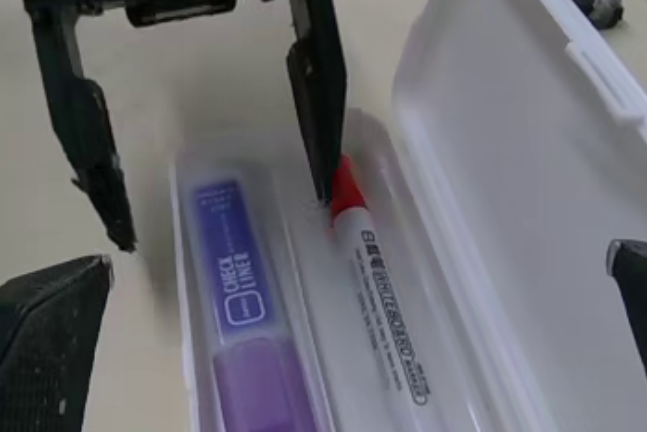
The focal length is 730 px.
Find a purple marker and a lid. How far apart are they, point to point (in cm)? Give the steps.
Purple marker: at (267, 410), depth ≈ 21.6 cm
Lid: at (538, 156), depth ≈ 20.0 cm
Gap in the image plane ≈ 10.6 cm
Depth gap = 21.6 − 20.0 = 1.6 cm
Distance = √(gap in the image plane² + depth gap²) = √(10.6² + 1.6²) = 10.7 cm
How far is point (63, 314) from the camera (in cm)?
8.5
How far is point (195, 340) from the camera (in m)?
0.24
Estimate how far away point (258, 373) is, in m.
0.22
